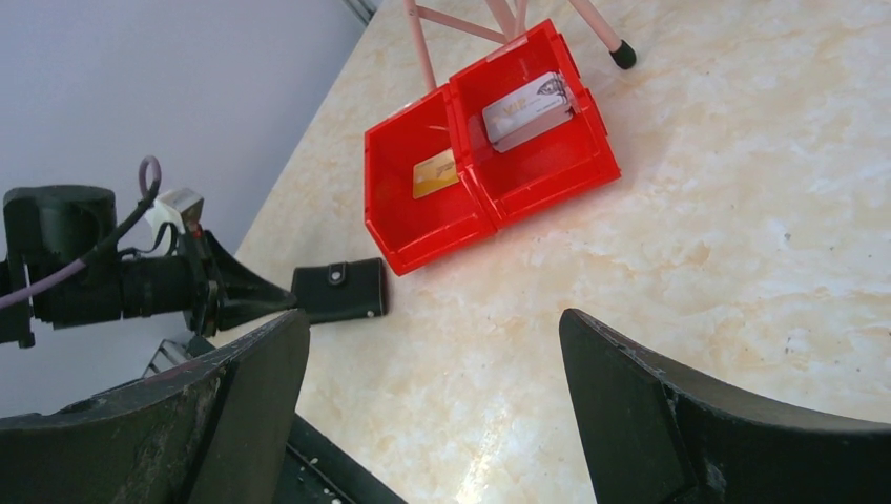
(1) How far are the pincers' tips from the card holder near (338,289)?
Solution: 14.9 inches
(2) Compute the distance along the gripper's forward axis from the finger tips to the gold credit card near (434,173).
Solution: 13.9 inches
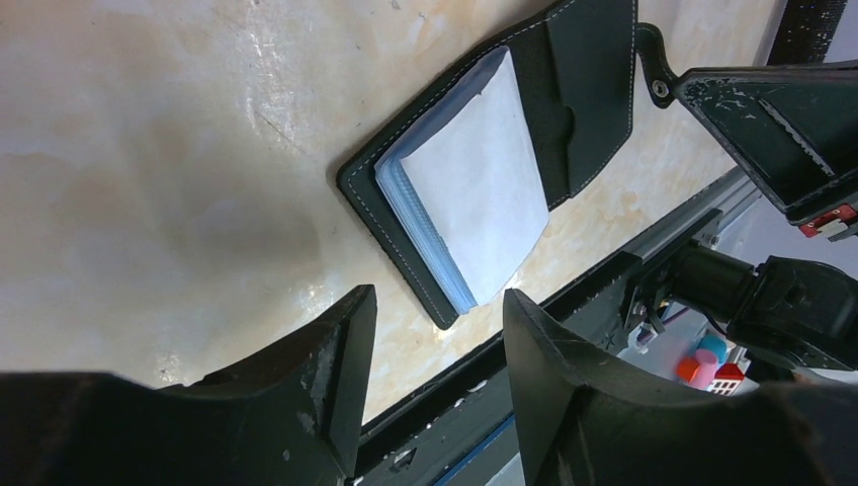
(3) How far are the pincers' tips from the card holder near (570,45)?
Solution: 4.5 inches
